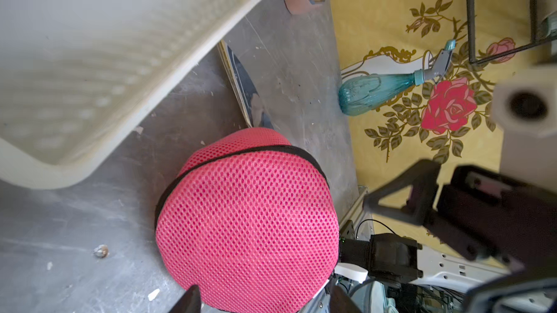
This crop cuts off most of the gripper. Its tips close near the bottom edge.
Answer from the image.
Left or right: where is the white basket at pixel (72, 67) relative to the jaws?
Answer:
Aligning the TCP with the white basket at pixel (72, 67) requires a shift to the left.
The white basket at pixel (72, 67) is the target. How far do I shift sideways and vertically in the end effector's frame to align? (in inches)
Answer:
In the gripper's frame, pointing the fingers straight at the white basket at pixel (72, 67) calls for a shift of 5.6 in left and 3.5 in up.
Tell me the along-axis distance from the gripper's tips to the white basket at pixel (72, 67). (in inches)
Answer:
Along the tool axis, the white basket at pixel (72, 67) sits beyond the tool tip by 4.4 in.
